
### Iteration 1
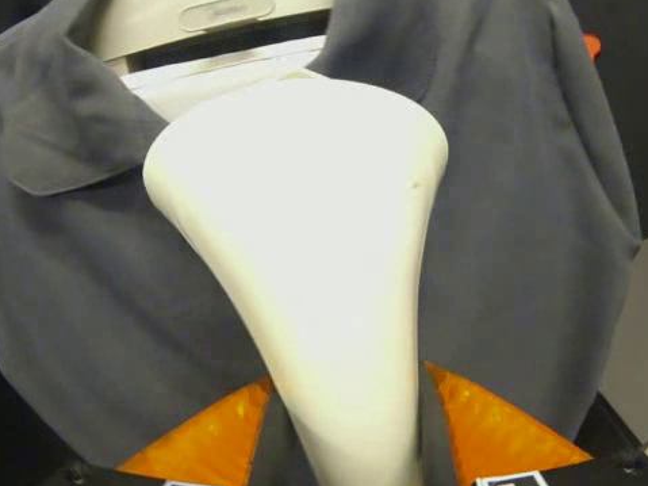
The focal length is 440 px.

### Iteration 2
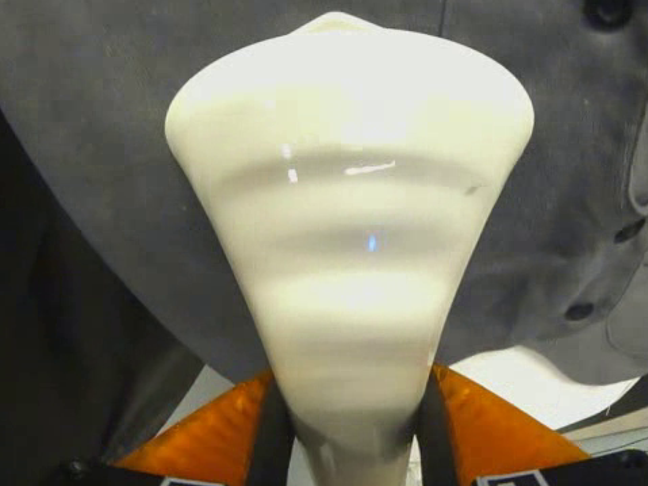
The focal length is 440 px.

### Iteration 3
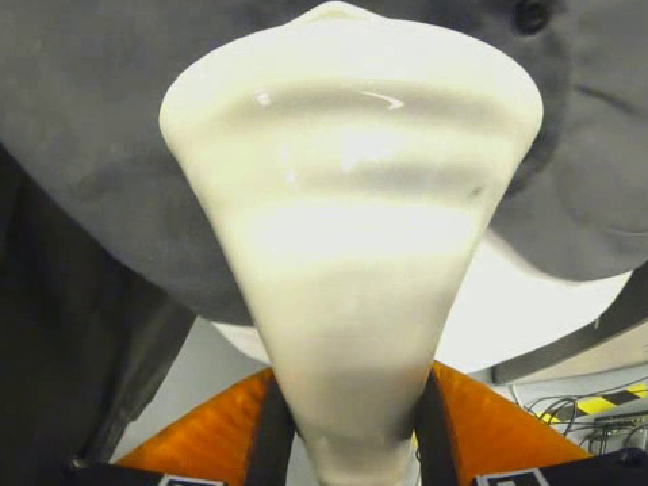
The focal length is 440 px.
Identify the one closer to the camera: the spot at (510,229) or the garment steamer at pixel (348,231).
The garment steamer at pixel (348,231)
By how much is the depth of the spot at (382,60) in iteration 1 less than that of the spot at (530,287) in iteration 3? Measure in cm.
8.4 cm
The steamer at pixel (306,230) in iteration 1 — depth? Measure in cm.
11.9 cm
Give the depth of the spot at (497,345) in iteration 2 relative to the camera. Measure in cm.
24.2 cm
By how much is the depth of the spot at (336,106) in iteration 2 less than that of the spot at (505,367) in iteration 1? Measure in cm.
19.1 cm
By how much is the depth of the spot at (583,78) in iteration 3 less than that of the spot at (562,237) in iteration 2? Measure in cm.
2.1 cm
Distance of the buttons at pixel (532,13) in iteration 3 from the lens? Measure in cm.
11.1 cm
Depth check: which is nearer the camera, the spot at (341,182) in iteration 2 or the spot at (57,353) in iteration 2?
The spot at (341,182) in iteration 2
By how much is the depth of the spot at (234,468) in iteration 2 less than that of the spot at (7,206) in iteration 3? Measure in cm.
60.9 cm
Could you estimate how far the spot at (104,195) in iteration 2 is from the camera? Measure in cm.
15.7 cm
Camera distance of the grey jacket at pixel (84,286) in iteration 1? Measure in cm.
24.5 cm
